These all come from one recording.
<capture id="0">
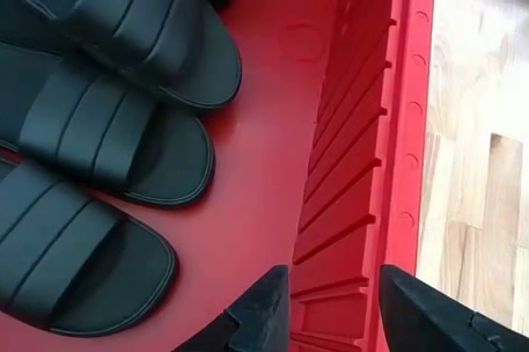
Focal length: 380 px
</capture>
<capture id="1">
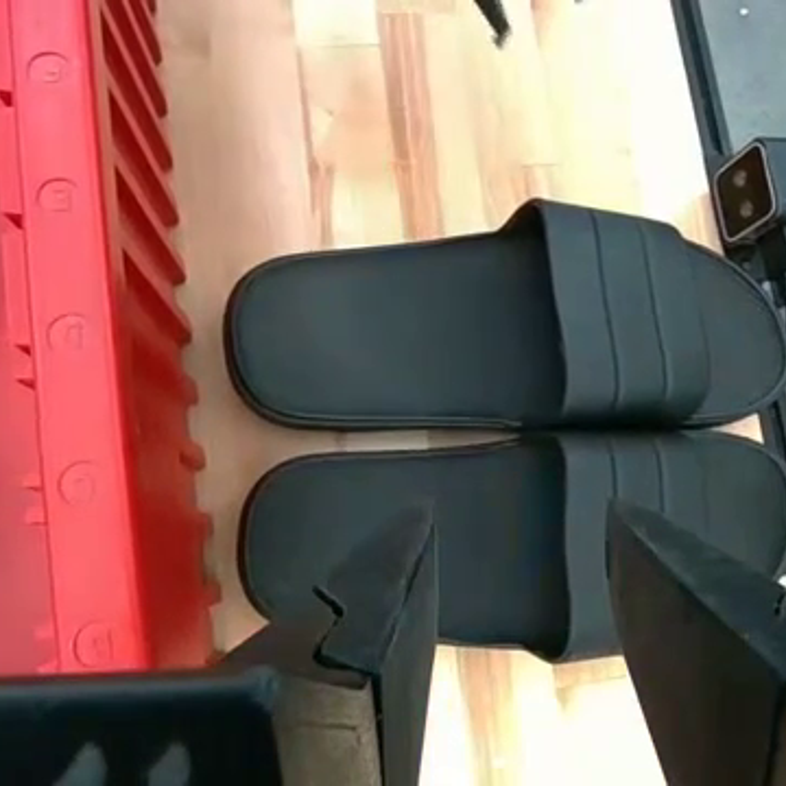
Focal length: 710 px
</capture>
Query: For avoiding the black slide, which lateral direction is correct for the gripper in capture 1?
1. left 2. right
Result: 1
